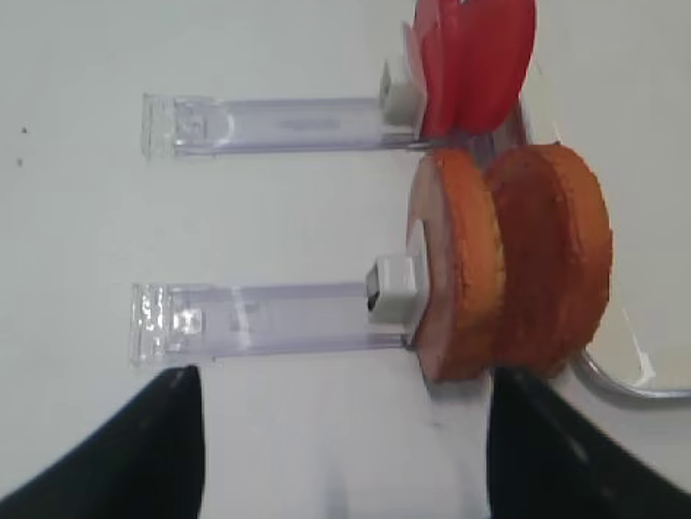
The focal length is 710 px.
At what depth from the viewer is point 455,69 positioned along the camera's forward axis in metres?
0.33

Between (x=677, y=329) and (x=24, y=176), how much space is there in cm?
33.2

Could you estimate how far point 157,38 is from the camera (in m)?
0.41

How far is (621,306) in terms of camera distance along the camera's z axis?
355 mm

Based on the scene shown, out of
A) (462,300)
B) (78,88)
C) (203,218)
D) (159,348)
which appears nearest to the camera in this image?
(462,300)

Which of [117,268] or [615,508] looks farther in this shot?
[117,268]

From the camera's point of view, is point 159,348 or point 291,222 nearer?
point 159,348

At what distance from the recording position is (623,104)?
411mm

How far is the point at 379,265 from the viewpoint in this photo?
30.8 cm

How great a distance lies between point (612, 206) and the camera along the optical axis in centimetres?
38.0

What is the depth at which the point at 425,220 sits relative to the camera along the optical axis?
294mm

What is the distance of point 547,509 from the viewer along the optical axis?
93mm

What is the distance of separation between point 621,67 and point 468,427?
9.45 inches

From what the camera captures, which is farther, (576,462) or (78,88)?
(78,88)

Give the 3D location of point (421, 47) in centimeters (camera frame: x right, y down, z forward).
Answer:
(3.8, -10.6, 35.3)

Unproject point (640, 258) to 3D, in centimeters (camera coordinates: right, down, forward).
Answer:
(15.0, -0.1, 36.7)

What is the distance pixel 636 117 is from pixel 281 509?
286 millimetres

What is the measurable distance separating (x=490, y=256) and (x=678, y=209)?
0.18m

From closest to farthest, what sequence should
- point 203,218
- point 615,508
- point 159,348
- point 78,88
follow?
point 615,508, point 159,348, point 203,218, point 78,88

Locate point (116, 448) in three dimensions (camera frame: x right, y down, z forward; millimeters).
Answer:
(-28, 23, 90)

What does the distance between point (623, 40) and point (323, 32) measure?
182mm

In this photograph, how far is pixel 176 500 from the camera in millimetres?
104

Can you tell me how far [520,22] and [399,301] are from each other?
140 mm
